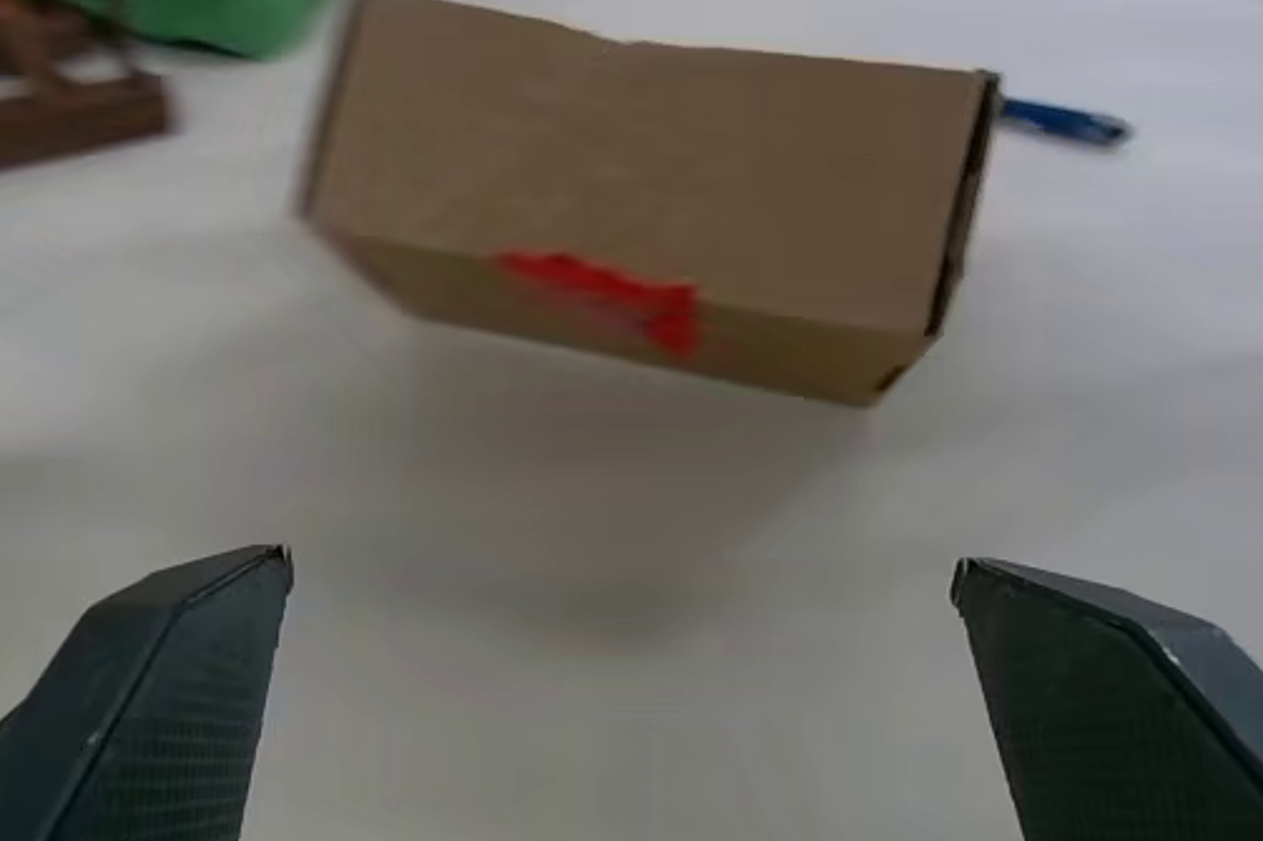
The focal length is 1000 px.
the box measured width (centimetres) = 7.5
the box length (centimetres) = 14.4
